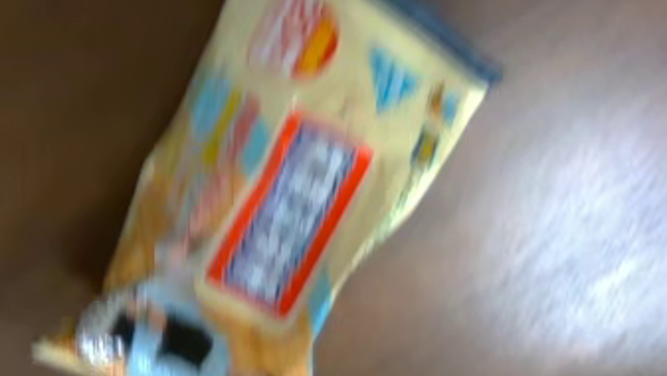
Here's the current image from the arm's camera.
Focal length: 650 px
Input: How far into the scene is point 468,92, counting from the camera?
Output: 312 mm.
Input: Estimate the true distance between point 574,192 and point 499,303.
Output: 72 mm.
Input: closer one? point 499,303 / point 363,119
Output: Point 363,119.
Input: Is it point 232,145 or point 574,192 that's farther from the camera?
Output: Point 574,192.
Input: Which is closer to the camera if you compare point 30,258 and point 543,80?
Output: Point 30,258.
Input: how far away is point 468,92 from point 543,80
Output: 63 mm.
